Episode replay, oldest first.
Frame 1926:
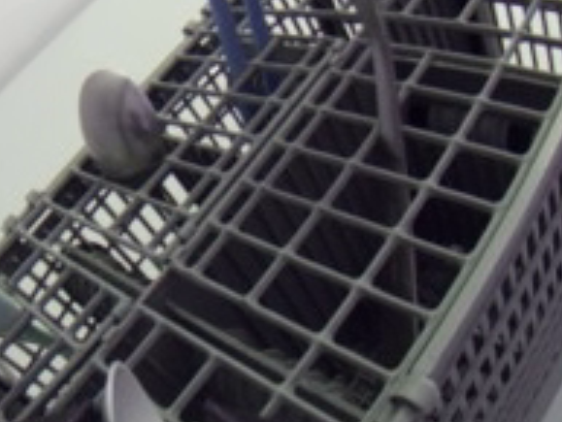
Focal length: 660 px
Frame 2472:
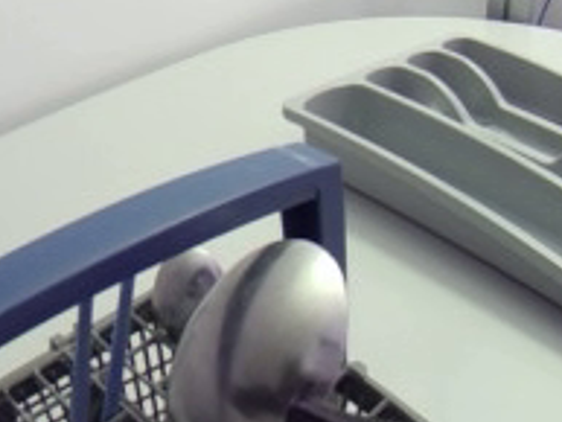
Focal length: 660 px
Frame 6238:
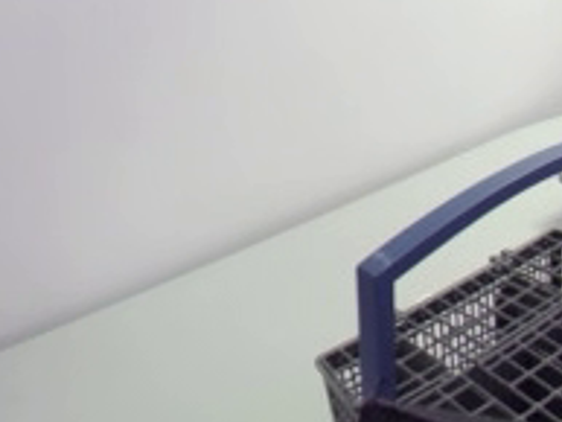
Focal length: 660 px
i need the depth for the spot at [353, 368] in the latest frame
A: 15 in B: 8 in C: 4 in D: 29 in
A
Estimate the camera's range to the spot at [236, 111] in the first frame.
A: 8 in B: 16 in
A
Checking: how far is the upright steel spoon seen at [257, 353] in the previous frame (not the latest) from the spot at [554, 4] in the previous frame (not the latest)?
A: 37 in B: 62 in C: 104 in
B
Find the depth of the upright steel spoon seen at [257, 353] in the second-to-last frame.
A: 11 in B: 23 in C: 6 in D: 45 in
C
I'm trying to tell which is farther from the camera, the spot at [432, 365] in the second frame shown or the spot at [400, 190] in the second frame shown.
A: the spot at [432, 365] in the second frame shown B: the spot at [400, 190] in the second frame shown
B
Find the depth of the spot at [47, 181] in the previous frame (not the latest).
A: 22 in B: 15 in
A
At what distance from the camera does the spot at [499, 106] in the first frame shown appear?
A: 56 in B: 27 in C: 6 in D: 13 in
C
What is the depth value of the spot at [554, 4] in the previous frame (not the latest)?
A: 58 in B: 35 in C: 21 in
A
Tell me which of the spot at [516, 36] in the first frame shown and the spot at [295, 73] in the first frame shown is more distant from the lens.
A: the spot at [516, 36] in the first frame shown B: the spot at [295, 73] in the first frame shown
B
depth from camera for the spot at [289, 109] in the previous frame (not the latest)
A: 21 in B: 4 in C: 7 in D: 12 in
A
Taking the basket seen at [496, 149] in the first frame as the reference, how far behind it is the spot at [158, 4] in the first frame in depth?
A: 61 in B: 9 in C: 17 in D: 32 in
C
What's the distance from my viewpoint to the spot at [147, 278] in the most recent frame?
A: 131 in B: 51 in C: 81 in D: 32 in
D
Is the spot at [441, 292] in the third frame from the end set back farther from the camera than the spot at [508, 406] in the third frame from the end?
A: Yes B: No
B
